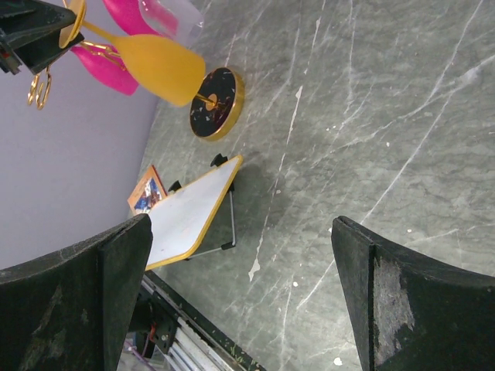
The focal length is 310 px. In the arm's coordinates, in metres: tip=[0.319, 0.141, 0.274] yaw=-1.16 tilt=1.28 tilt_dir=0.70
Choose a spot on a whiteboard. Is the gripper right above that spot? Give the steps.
Whiteboard: at (182, 216)
Going straight down, the gripper lands at: (417, 247)
Error right in the image ≈ -0.315 m
Error up in the image ≈ 0.060 m
Image right, in the arm's axes = (cos(yaw), sin(yaw)) = (cos(-1.16), sin(-1.16)) = (0.399, -0.917)
Image up, in the arm's axes = (-sin(yaw), cos(yaw)) = (0.917, 0.399)
Move = error right × image right + error up × image up = -0.315 × (0.399, -0.917) + 0.060 × (0.917, 0.399) = (-0.071, 0.313) m
New position = tip + move = (0.319, 0.141) + (-0.071, 0.313) = (0.248, 0.454) m
Distance to move = √((-0.071)² + 0.313²) = 0.321 m
Lined up (within 0.02 m)? 0.321 ≥ 0.02, so no
